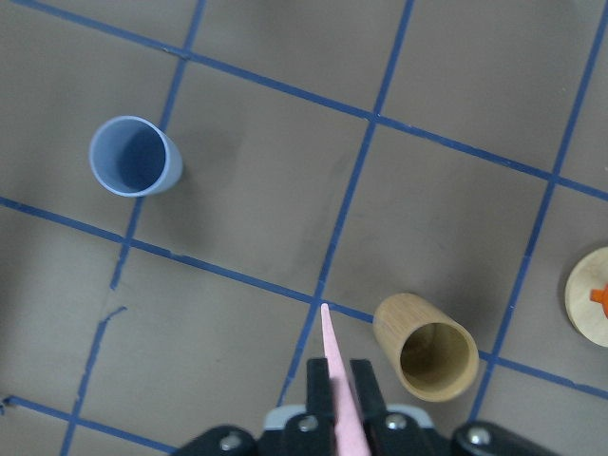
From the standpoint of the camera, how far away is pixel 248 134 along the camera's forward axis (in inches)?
21.64

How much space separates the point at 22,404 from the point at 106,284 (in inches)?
7.57

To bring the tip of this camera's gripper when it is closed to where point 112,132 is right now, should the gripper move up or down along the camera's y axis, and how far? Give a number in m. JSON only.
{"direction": "up", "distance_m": 0.158}

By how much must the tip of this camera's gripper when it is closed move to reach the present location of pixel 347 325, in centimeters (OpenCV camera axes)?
(3.7, 6.7, 39.8)

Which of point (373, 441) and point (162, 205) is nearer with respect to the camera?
point (373, 441)

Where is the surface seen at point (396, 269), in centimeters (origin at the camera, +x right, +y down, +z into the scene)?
(11.0, 5.6, 55.6)

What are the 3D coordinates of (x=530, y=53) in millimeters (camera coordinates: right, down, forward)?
(276, -214, 546)

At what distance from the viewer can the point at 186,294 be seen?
557 mm

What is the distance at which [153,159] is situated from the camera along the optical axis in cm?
53.3

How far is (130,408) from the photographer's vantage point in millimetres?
562

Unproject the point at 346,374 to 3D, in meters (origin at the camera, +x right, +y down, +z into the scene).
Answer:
(0.013, 0.053, 0.155)

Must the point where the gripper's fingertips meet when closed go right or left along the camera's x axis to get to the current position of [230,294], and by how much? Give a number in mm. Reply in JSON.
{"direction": "left", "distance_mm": 111}

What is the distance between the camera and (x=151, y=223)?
554 mm

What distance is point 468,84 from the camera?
54.7cm

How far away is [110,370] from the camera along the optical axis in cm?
56.0

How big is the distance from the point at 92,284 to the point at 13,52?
0.307 m

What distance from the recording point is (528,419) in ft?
1.842

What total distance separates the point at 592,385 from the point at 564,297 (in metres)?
0.120

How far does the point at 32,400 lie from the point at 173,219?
0.297m

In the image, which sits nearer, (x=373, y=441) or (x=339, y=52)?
(x=373, y=441)

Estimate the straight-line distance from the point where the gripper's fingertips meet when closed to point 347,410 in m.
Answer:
0.028

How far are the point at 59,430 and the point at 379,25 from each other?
0.657 metres

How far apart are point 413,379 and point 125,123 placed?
1.342 ft

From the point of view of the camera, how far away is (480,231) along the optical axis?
554mm
